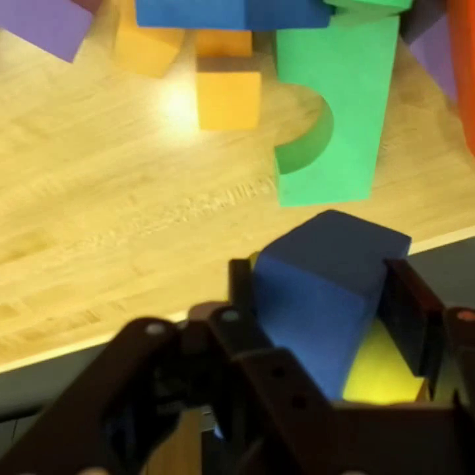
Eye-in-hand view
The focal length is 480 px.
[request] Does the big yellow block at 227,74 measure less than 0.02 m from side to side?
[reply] No.
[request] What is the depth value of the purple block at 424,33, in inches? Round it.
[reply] 12 in.
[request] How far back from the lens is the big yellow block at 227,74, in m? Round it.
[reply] 0.27 m.
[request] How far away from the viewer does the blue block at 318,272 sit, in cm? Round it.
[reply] 15 cm.
